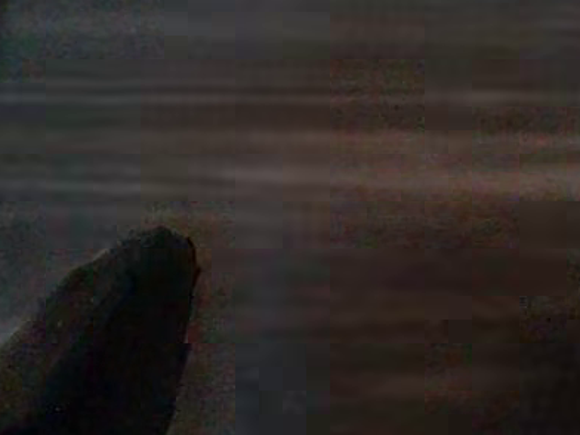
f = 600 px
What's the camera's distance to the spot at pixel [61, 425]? 2.5 in.
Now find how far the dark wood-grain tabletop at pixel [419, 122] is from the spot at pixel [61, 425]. 4.3 in.
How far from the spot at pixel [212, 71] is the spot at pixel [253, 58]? 0.5 in.
